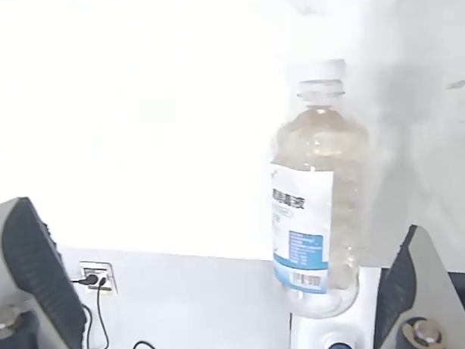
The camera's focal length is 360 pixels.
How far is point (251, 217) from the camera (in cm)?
32.0
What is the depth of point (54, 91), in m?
0.316
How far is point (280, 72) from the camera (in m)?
0.272
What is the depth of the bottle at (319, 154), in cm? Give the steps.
Real size ≈ 17.6 cm
Endpoints: (308, 317), (326, 61)
Apparent size = √((326 - 308)² + (317 - 61)²) = 257 px
Depth = focal length · real size / apparent size = 360 · 17.6 / 257 = 24.7 cm
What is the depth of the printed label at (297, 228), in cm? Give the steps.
Real size ≈ 4.1 cm
Endpoints: (272, 227), (329, 230)
Apparent size = √((329 - 272)² + (230 - 227)²) = 57 px
Depth = focal length · real size / apparent size = 360 · 4.1 / 57 = 25.9 cm
